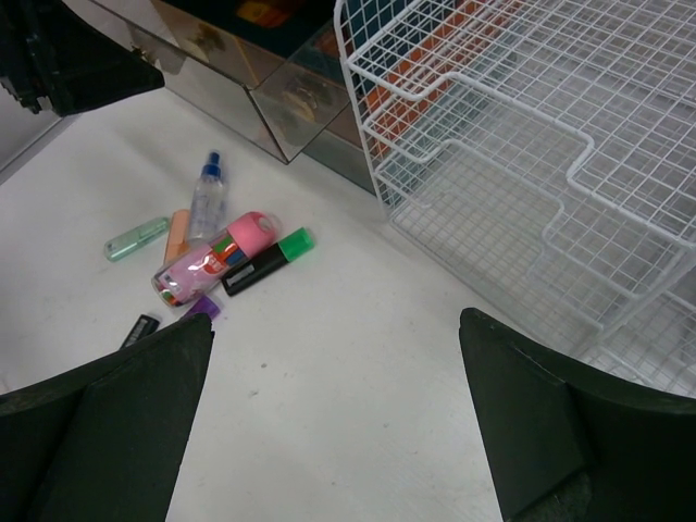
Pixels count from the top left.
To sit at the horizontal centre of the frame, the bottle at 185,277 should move right.
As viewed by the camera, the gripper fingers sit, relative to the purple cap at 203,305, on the right.
